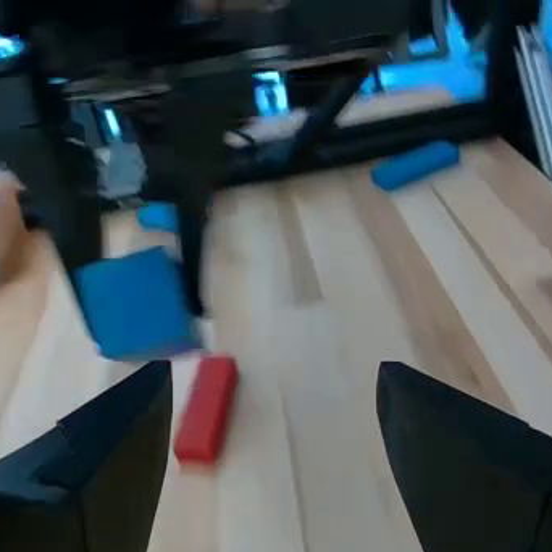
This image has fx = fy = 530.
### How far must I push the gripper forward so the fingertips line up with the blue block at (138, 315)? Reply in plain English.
Still 4.9 cm.

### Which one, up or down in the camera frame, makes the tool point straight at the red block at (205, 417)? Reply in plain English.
It has to go down to point at the red block at (205, 417).

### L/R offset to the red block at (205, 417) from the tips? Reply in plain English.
It's 2.6 cm to the left.

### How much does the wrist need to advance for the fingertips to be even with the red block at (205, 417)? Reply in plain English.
That'd be 17.8 cm.

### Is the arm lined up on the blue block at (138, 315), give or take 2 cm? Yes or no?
No

